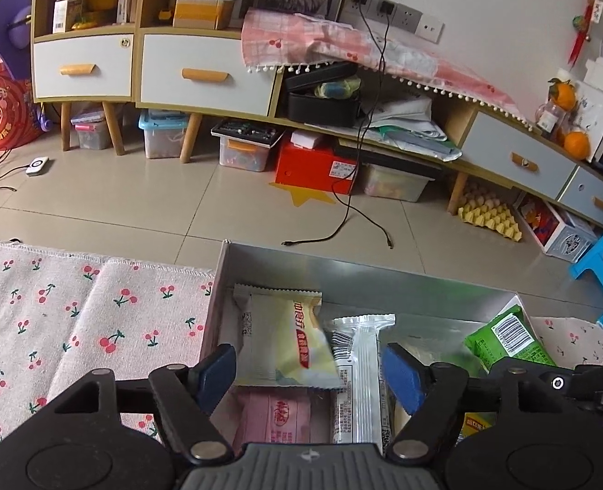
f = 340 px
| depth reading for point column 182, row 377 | 9.5 cm |
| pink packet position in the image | column 279, row 417 |
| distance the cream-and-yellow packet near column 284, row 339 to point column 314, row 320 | 2.8 cm |
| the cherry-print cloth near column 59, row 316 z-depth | 19.0 cm |
